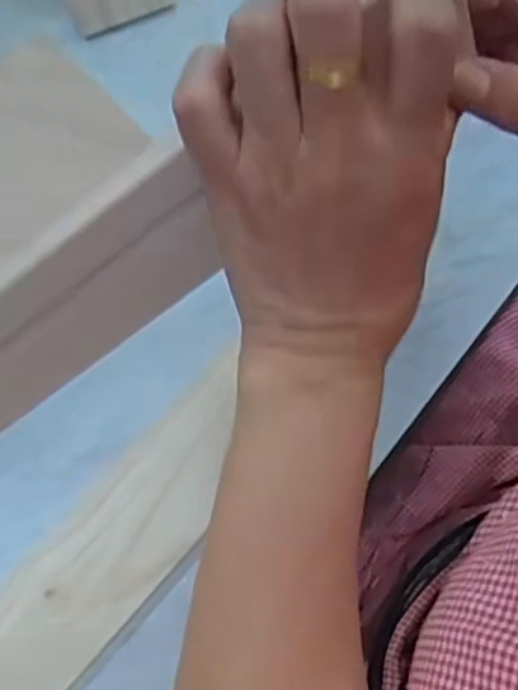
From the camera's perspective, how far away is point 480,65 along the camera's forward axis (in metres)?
0.293

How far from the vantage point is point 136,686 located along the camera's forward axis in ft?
1.453

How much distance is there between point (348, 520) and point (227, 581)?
50mm

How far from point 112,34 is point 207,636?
50.3cm

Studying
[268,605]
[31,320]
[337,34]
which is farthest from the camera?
[31,320]

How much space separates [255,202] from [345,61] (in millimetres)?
55

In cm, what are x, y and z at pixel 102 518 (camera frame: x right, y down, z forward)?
(-9.7, 11.1, 48.2)

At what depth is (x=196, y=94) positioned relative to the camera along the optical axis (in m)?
0.245

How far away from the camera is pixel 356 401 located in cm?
27.9

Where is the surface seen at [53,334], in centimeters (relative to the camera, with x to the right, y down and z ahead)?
(-8.0, -0.2, 31.9)

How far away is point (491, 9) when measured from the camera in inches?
11.20

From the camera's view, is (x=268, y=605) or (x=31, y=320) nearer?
(x=268, y=605)

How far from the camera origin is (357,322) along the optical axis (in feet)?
0.897

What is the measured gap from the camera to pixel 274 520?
0.274 meters

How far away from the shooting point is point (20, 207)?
22.68 inches

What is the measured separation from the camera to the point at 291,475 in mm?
277

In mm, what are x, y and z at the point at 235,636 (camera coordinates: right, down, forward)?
(-8, 104, 260)

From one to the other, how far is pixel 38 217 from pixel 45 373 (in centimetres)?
26.5

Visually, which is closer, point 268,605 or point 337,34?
point 337,34

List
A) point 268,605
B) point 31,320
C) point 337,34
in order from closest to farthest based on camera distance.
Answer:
point 337,34
point 268,605
point 31,320

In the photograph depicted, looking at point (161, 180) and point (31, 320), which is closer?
point (161, 180)

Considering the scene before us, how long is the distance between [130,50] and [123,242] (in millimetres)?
377
